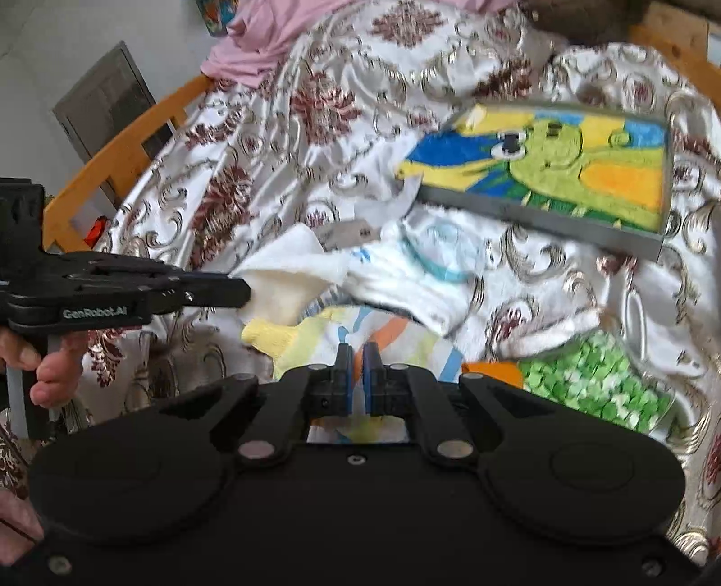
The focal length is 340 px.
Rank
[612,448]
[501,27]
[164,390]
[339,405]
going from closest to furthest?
[612,448]
[339,405]
[164,390]
[501,27]

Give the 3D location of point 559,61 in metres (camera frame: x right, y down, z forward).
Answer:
(0.403, -0.454, 0.486)

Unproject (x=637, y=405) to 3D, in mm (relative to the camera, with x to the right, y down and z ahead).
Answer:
(226, 101, 192)

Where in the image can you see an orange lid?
(491, 372)

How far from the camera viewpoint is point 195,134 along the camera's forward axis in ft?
2.099

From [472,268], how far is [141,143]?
75.2cm

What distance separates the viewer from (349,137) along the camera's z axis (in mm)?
545

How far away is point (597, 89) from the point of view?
15.39 inches

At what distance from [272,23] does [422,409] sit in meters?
0.999

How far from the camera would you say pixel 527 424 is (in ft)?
0.189

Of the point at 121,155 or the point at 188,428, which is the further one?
the point at 121,155

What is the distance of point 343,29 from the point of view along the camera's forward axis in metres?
0.622

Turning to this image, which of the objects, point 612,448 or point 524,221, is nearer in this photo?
point 612,448

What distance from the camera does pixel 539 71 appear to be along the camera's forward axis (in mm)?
490

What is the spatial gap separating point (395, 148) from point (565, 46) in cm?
44.8

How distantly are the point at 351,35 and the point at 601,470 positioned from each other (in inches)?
31.95

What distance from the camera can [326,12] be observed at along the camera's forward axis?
0.685 m

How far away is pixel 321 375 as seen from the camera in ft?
0.307
